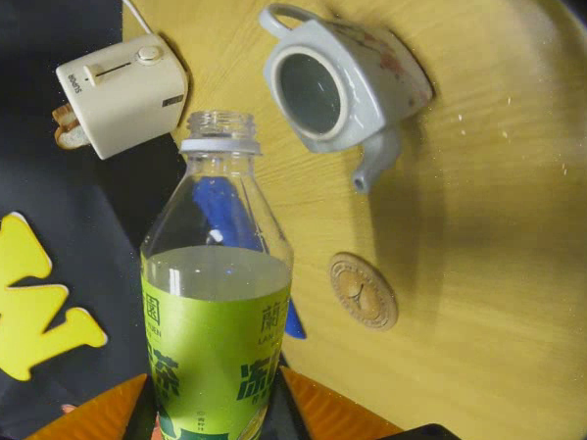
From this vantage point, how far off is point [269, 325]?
10.0cm
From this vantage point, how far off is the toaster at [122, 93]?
28.4cm
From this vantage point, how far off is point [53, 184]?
42.0cm
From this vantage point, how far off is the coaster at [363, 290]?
35.2cm
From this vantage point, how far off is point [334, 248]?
35.9cm
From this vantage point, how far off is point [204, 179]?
10.4cm
